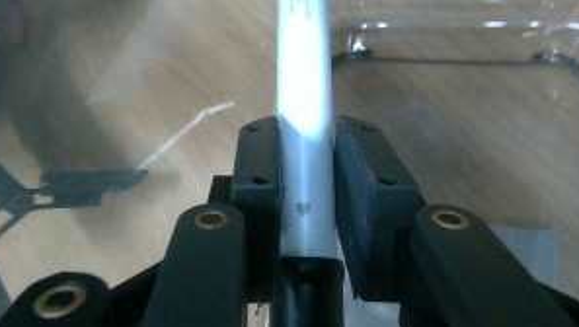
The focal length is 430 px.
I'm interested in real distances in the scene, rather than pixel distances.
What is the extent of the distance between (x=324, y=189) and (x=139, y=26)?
0.492 ft

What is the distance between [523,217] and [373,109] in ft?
0.215

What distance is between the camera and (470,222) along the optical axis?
73mm

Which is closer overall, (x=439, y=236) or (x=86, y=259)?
(x=439, y=236)

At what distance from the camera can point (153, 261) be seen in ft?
0.622

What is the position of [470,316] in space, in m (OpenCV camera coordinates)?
(0.022, 0.019, 0.054)

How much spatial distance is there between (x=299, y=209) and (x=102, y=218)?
139mm

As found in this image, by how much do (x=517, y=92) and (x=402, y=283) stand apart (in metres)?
0.112

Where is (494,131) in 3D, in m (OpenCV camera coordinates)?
(0.075, -0.012, 0.160)

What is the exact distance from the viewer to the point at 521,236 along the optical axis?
157mm

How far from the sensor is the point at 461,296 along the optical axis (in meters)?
0.057

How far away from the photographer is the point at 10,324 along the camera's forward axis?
0.052 meters

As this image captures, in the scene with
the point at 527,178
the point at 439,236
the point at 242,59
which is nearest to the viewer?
the point at 439,236

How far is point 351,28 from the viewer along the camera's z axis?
174mm

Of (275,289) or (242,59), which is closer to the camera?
(275,289)

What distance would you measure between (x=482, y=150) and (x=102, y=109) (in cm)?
16.9

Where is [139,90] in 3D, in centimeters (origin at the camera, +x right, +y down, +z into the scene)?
(-7.2, -3.5, 19.7)

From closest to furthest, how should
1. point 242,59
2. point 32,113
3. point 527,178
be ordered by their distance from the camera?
point 527,178 < point 242,59 < point 32,113

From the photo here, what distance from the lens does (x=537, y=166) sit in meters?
0.156

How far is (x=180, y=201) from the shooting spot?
18.8cm

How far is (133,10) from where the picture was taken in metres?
0.200

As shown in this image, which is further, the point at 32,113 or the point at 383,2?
the point at 32,113

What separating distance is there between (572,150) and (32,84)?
9.59 inches
